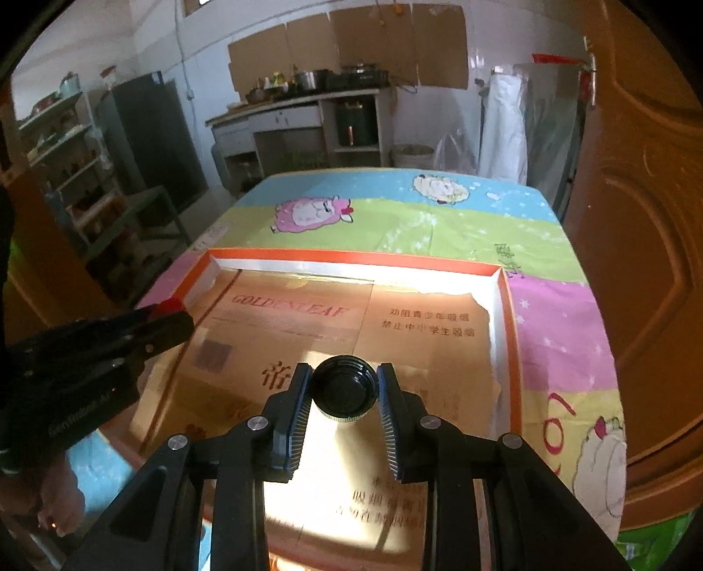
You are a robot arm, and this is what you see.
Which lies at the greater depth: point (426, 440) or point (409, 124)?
Point (409, 124).

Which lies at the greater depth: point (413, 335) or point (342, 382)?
Point (413, 335).

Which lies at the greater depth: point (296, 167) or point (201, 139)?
Point (201, 139).

